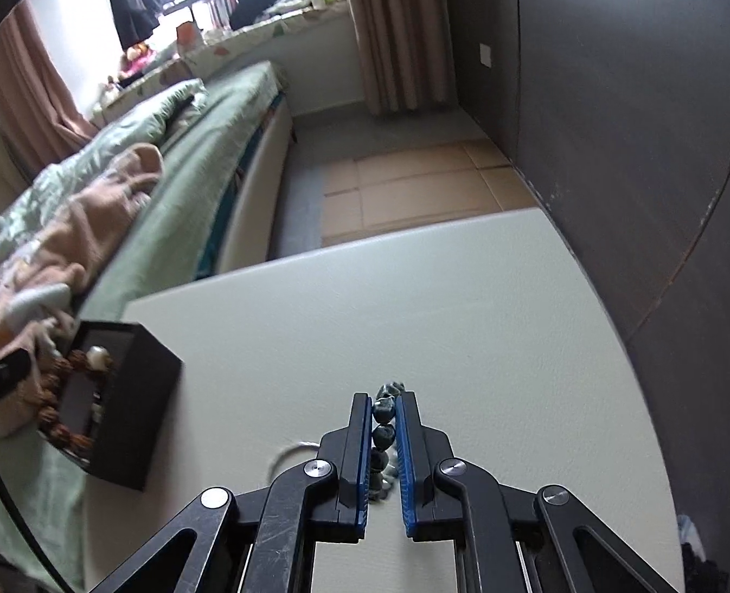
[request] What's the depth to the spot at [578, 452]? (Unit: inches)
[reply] approximately 5.6in
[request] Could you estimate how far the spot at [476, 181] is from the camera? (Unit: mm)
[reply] approximately 1025mm
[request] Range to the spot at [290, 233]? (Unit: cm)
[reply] approximately 104.0cm
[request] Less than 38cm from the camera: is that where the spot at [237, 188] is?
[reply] no
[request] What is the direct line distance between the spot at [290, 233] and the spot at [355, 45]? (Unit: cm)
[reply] approximately 101.1cm
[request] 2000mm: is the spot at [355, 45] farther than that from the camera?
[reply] no
